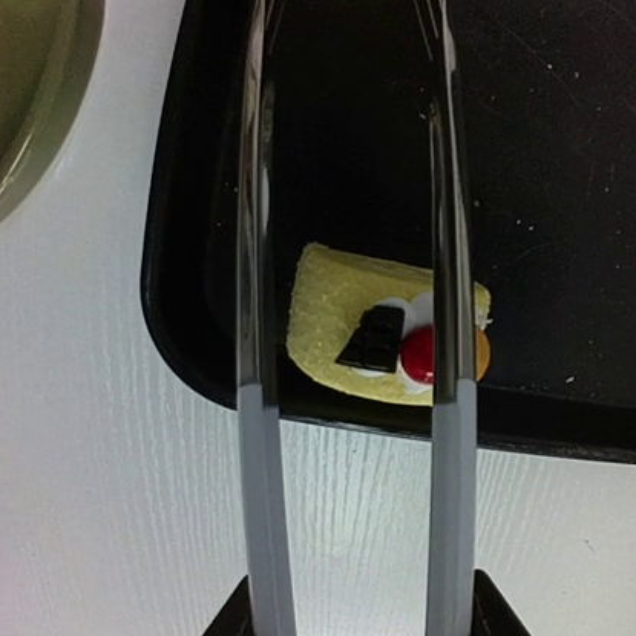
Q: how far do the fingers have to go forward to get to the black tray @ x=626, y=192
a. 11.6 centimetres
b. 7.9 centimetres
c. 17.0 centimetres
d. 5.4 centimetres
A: a.
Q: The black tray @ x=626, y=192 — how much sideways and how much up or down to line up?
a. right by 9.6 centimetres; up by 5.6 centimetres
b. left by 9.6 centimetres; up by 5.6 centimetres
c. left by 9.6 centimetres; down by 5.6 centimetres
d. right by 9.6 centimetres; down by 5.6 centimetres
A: a.
